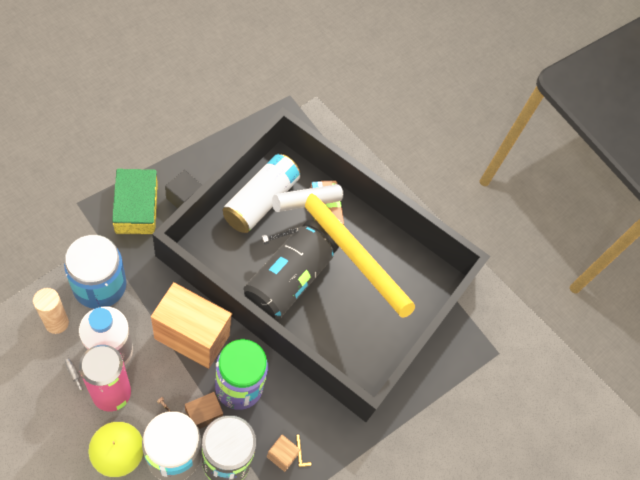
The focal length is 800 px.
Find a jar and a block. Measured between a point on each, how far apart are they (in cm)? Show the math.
Jar: pixel (291, 269), depth: about 114.5 cm
Block: pixel (204, 410), depth: about 107.9 cm
Difference in the image plane: about 22.1 cm
Depth difference = 114.5 - 107.9 = 6.6 cm
Total distance = sqrt(difference in the image plane^2 + depth difference^2) = sqrt(22.1^2 + 6.6^2) = 23.1 cm
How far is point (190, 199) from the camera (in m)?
1.171
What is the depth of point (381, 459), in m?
1.113
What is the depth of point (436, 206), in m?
2.171
